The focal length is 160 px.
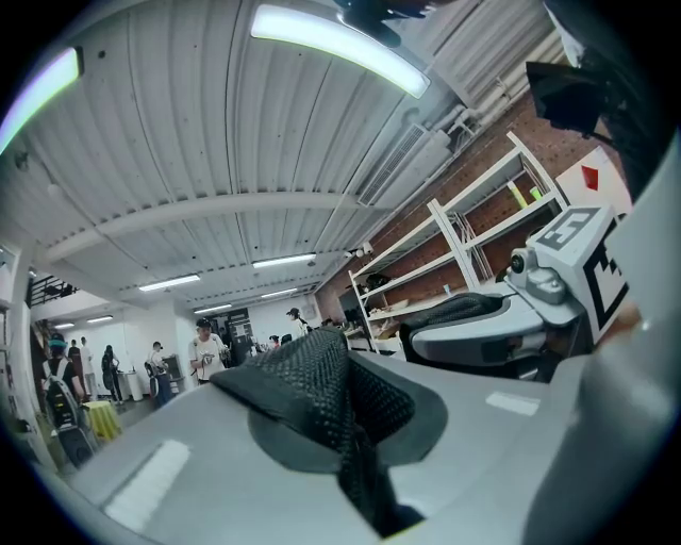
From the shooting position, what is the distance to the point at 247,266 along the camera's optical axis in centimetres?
349.5

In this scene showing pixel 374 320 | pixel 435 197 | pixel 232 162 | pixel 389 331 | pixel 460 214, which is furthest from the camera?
pixel 374 320

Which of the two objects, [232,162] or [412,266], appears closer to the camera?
[232,162]

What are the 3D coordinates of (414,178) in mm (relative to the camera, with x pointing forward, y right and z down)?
(1930, 1027, -1304)

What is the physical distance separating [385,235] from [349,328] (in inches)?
105.08

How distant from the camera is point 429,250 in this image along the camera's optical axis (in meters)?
2.31

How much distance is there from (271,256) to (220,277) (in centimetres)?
146.1

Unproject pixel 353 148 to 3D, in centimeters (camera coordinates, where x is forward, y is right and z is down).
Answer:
(162.3, 16.0, -146.4)

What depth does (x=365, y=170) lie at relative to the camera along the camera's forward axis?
2.02m

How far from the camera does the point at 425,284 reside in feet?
8.18

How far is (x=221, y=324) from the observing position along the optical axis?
4465mm

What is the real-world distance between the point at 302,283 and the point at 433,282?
4.01 m

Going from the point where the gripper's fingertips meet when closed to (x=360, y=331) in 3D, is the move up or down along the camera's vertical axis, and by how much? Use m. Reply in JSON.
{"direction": "down", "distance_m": 1.527}

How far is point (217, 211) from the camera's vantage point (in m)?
1.56

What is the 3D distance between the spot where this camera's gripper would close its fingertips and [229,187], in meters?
2.20

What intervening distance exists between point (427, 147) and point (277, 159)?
5.525 feet

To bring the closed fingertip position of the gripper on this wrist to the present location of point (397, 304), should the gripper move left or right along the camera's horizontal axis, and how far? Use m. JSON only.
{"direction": "right", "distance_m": 0.882}

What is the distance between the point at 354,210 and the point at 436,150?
5.504ft

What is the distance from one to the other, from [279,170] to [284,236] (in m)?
1.49

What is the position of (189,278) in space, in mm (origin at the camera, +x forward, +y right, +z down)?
(2169, -2579, 105)

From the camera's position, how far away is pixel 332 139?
1445 mm

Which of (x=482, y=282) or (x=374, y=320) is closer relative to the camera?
(x=482, y=282)

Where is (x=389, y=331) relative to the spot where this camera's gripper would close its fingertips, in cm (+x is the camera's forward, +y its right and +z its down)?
(248.3, 84.0, 96.2)

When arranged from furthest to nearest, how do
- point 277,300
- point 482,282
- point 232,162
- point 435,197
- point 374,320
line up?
point 277,300, point 374,320, point 435,197, point 482,282, point 232,162

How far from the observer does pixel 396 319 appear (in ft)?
10.07

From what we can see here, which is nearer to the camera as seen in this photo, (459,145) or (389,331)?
(459,145)

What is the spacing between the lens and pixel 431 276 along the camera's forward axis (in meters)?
2.36
